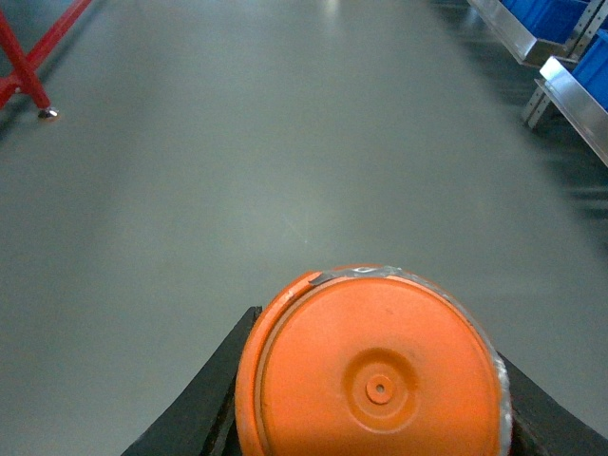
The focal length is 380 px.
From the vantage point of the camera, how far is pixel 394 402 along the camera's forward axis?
6.3cm

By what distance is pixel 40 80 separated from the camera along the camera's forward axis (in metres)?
1.725

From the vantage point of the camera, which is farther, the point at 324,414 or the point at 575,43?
the point at 575,43

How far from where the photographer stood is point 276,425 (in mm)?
62

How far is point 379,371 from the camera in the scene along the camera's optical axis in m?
0.064

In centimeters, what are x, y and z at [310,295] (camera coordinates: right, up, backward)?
(0.0, -1.1, -6.9)

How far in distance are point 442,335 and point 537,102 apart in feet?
6.857

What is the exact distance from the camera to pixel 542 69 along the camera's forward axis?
5.010 feet

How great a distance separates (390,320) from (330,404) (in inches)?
0.68

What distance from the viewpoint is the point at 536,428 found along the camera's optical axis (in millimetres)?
61

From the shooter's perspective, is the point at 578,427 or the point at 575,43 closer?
the point at 578,427

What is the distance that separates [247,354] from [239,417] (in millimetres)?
12

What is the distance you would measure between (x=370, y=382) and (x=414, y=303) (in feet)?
0.051

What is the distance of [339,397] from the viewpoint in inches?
2.48

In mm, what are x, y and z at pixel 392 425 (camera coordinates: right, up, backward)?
(14, -31, -62)

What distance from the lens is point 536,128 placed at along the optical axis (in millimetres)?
1829

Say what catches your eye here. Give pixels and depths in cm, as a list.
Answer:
- orange cap [372,372]: 6.4 cm
